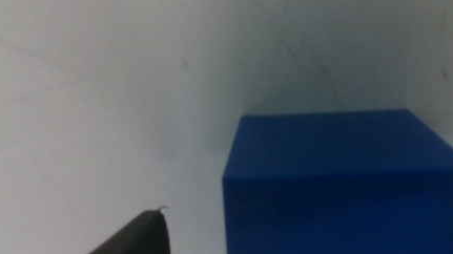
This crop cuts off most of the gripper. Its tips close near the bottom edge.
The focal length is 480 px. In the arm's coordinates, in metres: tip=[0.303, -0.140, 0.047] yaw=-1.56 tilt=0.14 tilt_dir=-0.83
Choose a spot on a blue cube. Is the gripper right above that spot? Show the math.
Blue cube: pixel (345, 208)
Where the gripper would land: (312, 243)
Error right in the image ~ 0.005 m
Error up in the image ~ 0.018 m
Image right, in the arm's axes = (cos(yaw), sin(yaw)) = (cos(-1.56), sin(-1.56)) = (0.011, -1.000)
Image up, in the arm's axes = (-sin(yaw), cos(yaw)) = (1.000, 0.011)
Move = error right * image right + error up * image up = 0.005 * (0.011, -1.000) + 0.018 * (1.000, 0.011) = (0.018, -0.005) m
Target = tip + move = (0.303, -0.140) + (0.018, -0.005) = (0.321, -0.145) m
Length of the move = sqrt(0.018**2 + (-0.005)**2) = 0.019 m
Lined up (within 0.02 m)? 0.019 < 0.02, so yes
